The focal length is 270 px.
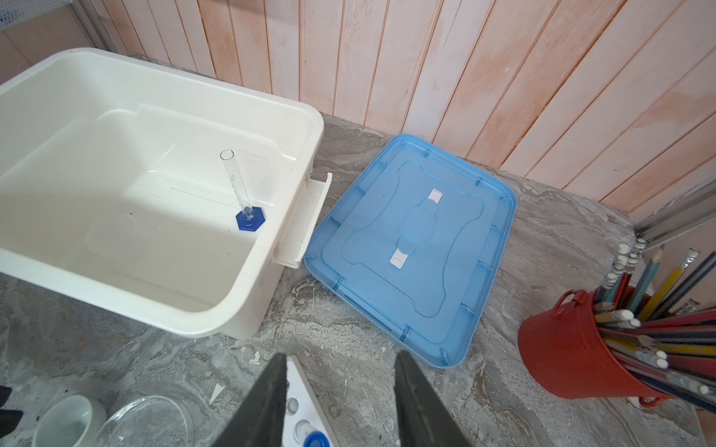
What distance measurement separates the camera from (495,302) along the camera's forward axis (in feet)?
1.290

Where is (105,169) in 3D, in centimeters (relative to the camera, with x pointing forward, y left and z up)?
(34.9, 35.9, 7.2)

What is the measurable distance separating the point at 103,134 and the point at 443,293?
511mm

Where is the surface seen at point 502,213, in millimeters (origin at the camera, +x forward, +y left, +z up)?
(471, -246, 18)

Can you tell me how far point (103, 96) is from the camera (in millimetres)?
319

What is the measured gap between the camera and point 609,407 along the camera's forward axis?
347 millimetres

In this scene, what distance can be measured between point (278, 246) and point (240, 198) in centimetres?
16.8

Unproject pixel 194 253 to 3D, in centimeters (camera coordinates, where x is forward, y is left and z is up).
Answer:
(36.0, 23.2, -3.9)

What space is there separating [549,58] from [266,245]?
458 mm

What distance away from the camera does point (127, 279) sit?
32.9 cm

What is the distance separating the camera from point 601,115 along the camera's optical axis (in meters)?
0.426

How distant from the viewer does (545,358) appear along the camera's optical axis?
12.84 inches

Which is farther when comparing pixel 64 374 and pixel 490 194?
pixel 490 194

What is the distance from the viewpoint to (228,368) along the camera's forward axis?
30.1 cm

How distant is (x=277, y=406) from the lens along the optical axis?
78 mm

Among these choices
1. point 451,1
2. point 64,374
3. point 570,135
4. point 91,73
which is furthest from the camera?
point 570,135

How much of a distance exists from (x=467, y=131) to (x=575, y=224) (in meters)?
0.240

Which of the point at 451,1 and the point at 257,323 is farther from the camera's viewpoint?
the point at 451,1

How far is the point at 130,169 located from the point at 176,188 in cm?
7.0

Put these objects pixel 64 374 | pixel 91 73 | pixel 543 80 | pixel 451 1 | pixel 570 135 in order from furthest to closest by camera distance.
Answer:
pixel 570 135 → pixel 543 80 → pixel 451 1 → pixel 91 73 → pixel 64 374

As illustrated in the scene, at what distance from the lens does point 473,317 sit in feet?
1.206

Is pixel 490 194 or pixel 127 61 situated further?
pixel 490 194

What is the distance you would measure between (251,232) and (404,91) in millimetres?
350
